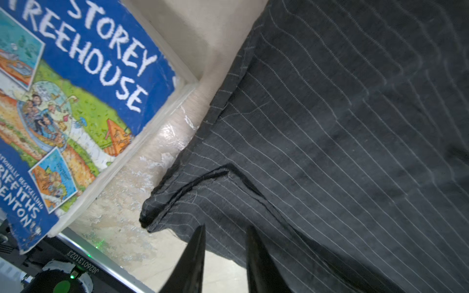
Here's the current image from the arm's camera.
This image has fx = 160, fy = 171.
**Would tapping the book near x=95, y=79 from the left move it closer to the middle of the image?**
yes

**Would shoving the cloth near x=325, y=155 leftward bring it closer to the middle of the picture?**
yes

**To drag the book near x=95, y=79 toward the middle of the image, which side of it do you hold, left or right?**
right

